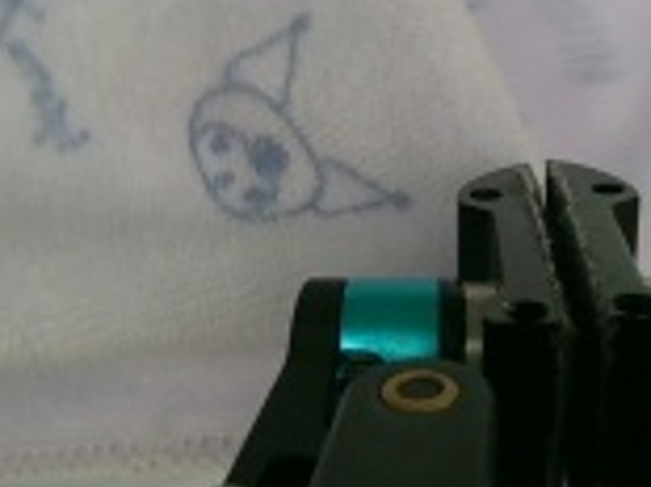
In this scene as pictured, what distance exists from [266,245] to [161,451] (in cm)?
4.1

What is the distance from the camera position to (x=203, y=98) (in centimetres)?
17.5

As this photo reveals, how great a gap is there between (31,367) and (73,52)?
0.058m

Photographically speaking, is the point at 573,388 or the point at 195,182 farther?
the point at 195,182

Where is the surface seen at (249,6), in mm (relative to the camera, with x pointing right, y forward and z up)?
(-14, 173, 45)

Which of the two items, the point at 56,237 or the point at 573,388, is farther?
the point at 56,237

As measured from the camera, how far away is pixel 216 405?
0.168 metres

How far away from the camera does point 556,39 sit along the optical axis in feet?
0.664

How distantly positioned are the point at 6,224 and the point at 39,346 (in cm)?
2.3

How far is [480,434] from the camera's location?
68 millimetres

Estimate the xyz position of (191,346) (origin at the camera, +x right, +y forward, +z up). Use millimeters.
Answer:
(-24, 171, -19)

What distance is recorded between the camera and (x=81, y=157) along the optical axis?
0.572ft

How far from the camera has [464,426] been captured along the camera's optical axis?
6.9cm

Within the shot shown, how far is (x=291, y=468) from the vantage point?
78 millimetres

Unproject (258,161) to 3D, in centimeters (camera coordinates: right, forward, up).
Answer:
(-1.2, 17.4, 1.5)

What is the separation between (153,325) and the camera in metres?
0.172

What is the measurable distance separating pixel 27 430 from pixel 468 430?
0.122m

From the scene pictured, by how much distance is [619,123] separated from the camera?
0.660 feet

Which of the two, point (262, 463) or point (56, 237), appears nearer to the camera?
point (262, 463)

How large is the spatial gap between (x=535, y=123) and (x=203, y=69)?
0.074m
